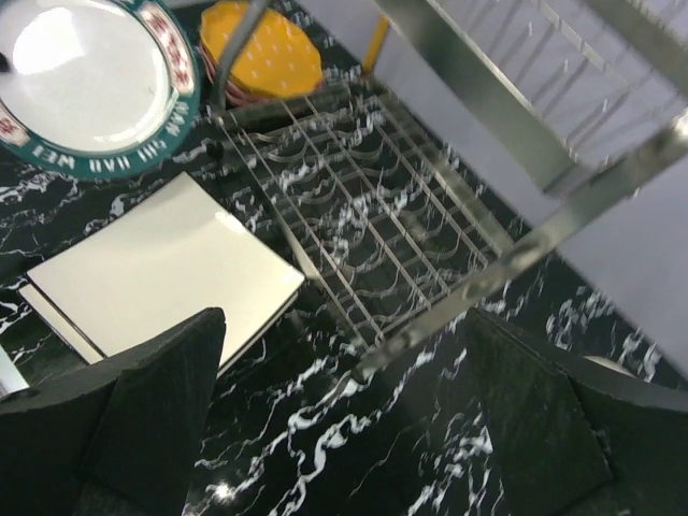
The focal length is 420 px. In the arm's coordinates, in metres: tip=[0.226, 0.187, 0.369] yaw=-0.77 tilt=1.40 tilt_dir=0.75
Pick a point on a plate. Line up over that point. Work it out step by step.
Plate: at (101, 88)
Spot straight below the gripper: (253, 443)
Gap right in the image ≈ -0.195 m
Gap up in the image ≈ 0.302 m
Image right, in the arm's axes = (cos(yaw), sin(yaw)) = (cos(-0.77), sin(-0.77)) = (0.718, -0.696)
Image up, in the arm's axes = (-sin(yaw), cos(yaw)) = (0.696, 0.718)
Move = gap right · image right + gap up · image up = -0.195 · (0.718, -0.696) + 0.302 · (0.696, 0.718) = (0.070, 0.353) m
New position = tip + move = (0.226, 0.187) + (0.070, 0.353) = (0.296, 0.540) m
Length of the move = √(0.070² + 0.353²) = 0.360 m
Lined up before the move (within 0.02 m)? 0.360 ≥ 0.02, so no
